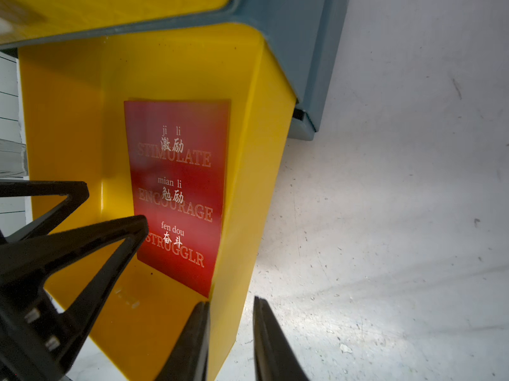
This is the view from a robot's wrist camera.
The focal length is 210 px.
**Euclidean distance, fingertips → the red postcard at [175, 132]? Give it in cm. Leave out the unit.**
12.2

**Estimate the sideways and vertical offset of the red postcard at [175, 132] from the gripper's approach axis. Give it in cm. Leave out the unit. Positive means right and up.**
(-4.3, 5.2)

